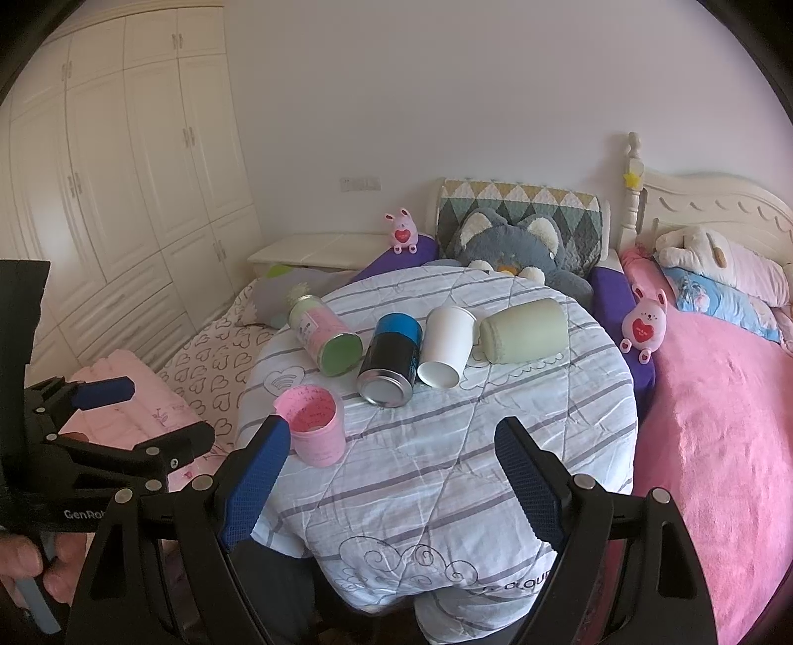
is the black can over 4.3cm wide
yes
Let me know the depth of the black can.
about 34.3cm
Which of the pale green jar and the quilt-covered worktop is at the greater distance from the camera?
the pale green jar
